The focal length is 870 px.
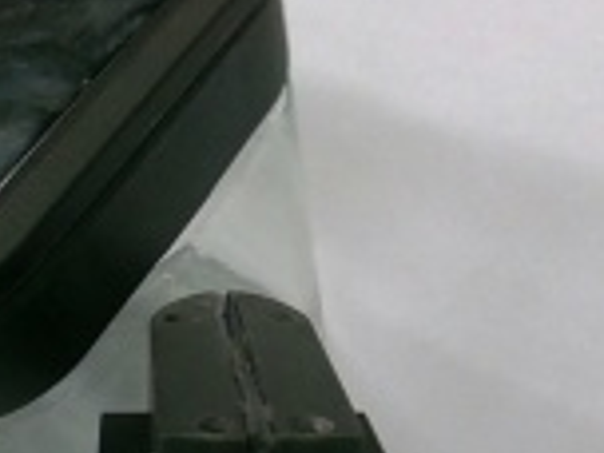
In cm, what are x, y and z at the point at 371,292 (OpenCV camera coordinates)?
(1.3, 1.3, 17.2)

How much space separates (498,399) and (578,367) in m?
0.015

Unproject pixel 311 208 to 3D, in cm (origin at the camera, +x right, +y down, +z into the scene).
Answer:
(0.1, -0.3, 18.8)

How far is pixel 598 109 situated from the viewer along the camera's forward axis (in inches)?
7.78

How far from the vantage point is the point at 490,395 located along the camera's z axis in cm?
15.6

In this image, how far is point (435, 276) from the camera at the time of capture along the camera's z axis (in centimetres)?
17.3

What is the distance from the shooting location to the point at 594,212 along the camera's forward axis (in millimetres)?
179

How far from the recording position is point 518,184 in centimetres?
18.6

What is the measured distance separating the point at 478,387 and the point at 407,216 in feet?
0.137

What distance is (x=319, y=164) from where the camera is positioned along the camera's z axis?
19.6 cm

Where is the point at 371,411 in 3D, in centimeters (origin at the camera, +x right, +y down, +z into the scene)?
(1.2, 3.3, 15.5)

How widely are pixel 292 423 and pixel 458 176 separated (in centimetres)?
11.8

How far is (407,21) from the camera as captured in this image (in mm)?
224

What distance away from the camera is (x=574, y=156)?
0.190 metres

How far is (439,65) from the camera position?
212mm
